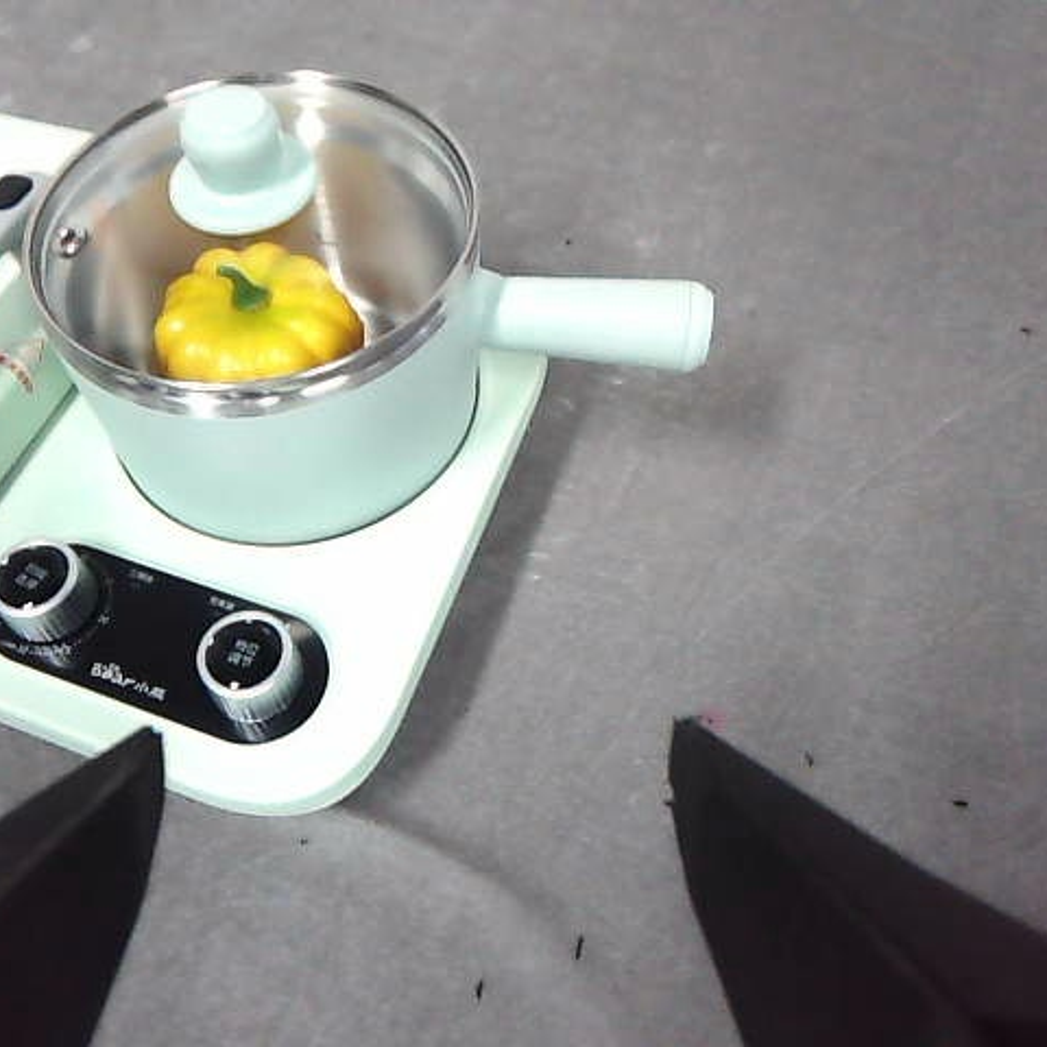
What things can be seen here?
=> A lidded pot with a yellow pumpkin-like object inside, a pale green appliance with knobs, a grey surface and two dark gripper fingers.
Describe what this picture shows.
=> A pale mint pot with a clear lid sits on a matching cooking appliance, with a yellow pumpkin-like object inside it and two dark gripper fingers reaching in from the bottom of the view.
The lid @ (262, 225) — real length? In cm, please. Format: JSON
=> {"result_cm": 15.2}
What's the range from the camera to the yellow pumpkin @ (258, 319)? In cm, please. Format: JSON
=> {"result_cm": 36.9}
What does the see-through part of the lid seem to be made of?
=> Clear glass
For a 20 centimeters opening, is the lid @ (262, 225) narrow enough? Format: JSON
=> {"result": true}
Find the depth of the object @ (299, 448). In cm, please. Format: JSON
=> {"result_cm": 32.4}
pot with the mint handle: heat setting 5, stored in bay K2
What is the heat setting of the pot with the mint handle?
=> The pot's heat setting is 5.
